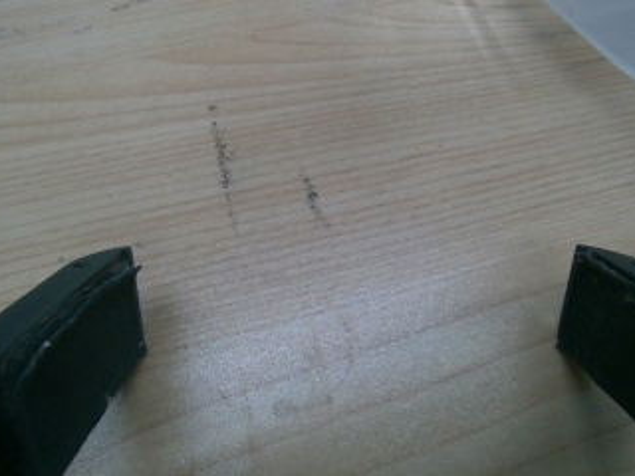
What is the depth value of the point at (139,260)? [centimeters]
It's 10.6 cm away.
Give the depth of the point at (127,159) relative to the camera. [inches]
About 4.7 in from the camera.
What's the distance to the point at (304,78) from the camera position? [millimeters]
Roughly 133 mm from the viewpoint.
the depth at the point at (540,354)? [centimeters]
Estimated at 9.7 cm.
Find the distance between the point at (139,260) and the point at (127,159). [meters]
~0.032 m
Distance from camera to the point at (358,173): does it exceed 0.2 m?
No.
